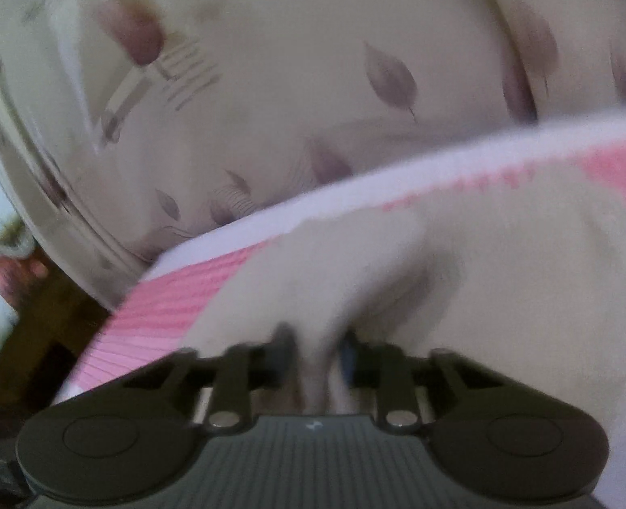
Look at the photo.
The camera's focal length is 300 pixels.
Distance of the point at (68, 307) from the lens? Use a full sentence. Seen from the camera, the point at (68, 307) lies at a depth of 79.5 centimeters.
The point at (285, 224) is how far from the camera? Use a full sentence. The camera depth at the point at (285, 224) is 39.8 centimeters.
Please report the distance between the lens and the point at (131, 150). Use a full sentence. Relative to the camera, the point at (131, 150) sits at a depth of 50.1 centimeters.
How far off is the point at (521, 85) from whoever took this picture? Use a full sentence. The camera's distance to the point at (521, 85) comes out to 23.7 centimeters.
Depth to the point at (257, 135), please. Use a full sentence. The point at (257, 135) appears at a camera distance of 39.9 centimeters.
How far off is the point at (149, 356) from whoever took this picture? Use a full sentence. The point at (149, 356) lies at roughly 33.0 centimeters from the camera.
Estimate the distance between the camera and the point at (189, 190). Use a full sentence. The distance from the camera to the point at (189, 190) is 54.0 centimeters.
